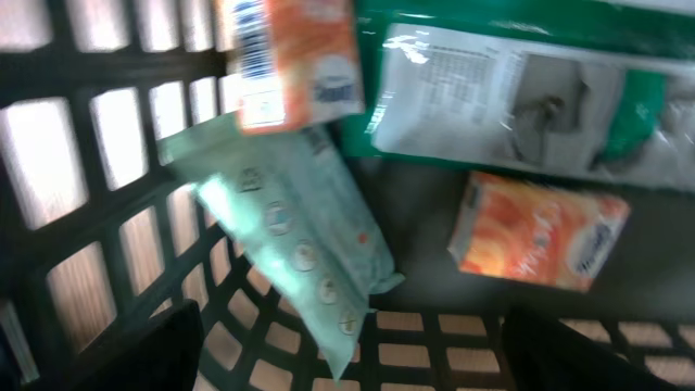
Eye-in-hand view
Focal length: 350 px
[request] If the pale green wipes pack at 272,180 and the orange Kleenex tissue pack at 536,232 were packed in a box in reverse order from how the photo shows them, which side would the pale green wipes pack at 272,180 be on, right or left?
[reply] right
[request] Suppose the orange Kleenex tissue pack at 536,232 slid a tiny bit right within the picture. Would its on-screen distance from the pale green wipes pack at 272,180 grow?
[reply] yes
